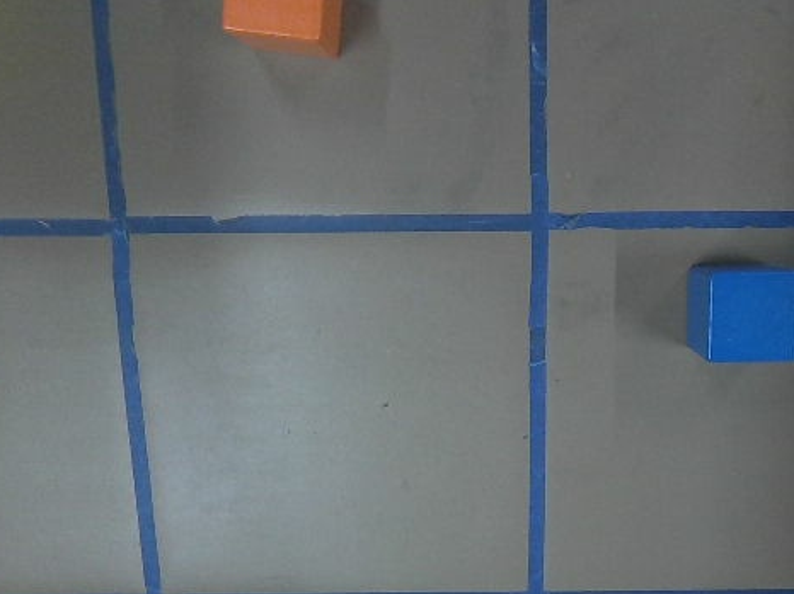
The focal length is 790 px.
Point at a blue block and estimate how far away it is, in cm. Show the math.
Pixel: (743, 307)
Opposite edges: (744, 266), (744, 361)
Apparent size = 361 − 266 = 95 px
Actual size ≈ 5.1 cm
Distance = focal length × actual size ÷ apparent size = 790 × 5.1 ÷ 95 = 42.4 cm
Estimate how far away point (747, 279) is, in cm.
41.9
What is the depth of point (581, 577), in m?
0.51
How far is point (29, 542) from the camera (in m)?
0.50
